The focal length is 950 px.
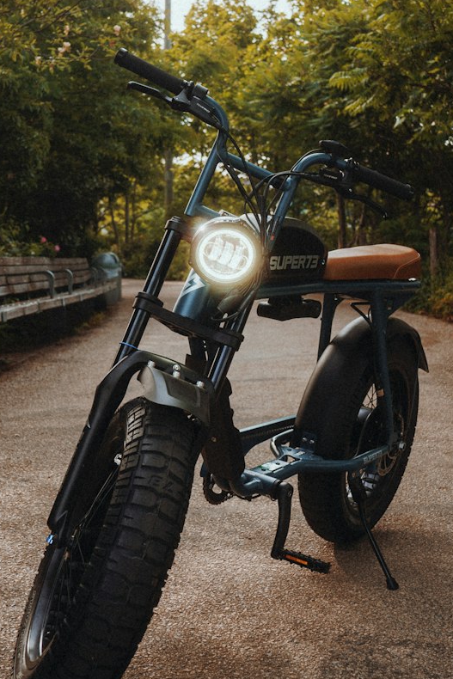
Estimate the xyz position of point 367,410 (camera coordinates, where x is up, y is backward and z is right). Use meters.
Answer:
(-0.26, -3.63, 0.54)

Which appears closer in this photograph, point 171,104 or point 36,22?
point 171,104

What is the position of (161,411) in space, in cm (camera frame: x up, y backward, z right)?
(-17, -233, -16)

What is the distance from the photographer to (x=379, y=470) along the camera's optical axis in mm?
3873

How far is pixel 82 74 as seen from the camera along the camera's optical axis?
17.9 meters

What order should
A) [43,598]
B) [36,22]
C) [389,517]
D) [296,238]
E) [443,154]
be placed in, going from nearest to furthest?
[43,598] → [296,238] → [389,517] → [36,22] → [443,154]

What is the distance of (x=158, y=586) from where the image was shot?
220 cm

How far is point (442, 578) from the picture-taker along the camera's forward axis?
343cm

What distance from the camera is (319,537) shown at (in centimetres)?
393

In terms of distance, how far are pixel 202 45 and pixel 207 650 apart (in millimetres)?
27323

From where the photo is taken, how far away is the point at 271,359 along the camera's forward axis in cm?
945

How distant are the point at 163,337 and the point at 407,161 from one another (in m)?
8.14

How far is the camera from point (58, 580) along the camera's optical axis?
2430 millimetres

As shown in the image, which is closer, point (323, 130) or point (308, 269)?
point (308, 269)

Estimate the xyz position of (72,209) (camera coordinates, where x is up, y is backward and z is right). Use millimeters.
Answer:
(2753, -19963, -3232)

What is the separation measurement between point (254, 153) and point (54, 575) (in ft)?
74.8

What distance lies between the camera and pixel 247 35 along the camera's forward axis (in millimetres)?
38868

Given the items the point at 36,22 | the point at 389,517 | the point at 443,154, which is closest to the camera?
the point at 389,517

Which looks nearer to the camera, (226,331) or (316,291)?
(226,331)

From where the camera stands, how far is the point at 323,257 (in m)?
3.21

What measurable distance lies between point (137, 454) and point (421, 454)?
3420 millimetres

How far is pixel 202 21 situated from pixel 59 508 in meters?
39.8

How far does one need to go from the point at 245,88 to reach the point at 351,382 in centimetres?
1751
